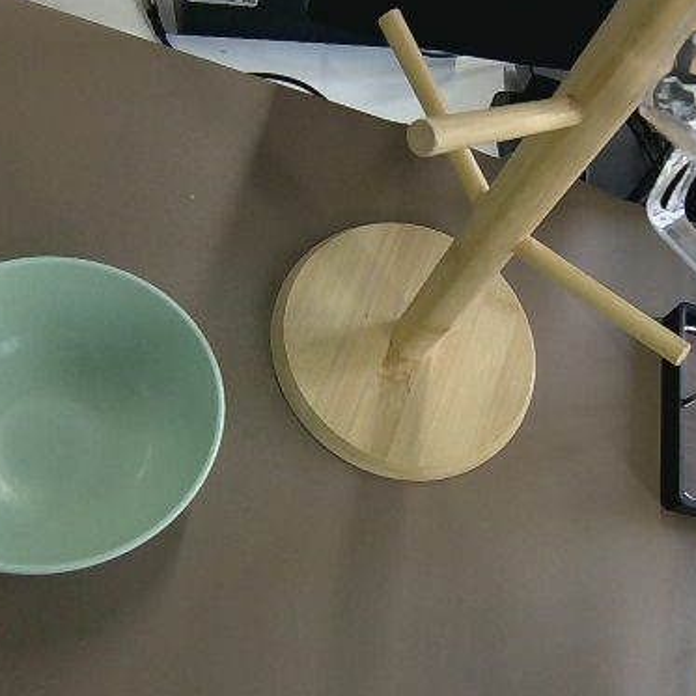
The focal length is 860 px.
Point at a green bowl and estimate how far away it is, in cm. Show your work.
Position in the image: (43, 396)
Edges: (41, 258), (41, 571)
Size in pixels = 571 − 258 = 313 px
Physical size ≈ 13.1 cm
Distance from the camera = focal length × physical size / size in pixels = 860 × 13.1 / 313 = 36.0 cm
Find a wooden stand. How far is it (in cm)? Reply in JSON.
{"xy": [403, 349], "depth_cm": 45.4}
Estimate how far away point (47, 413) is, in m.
0.388
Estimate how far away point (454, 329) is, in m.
0.482
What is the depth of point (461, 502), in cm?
45.4
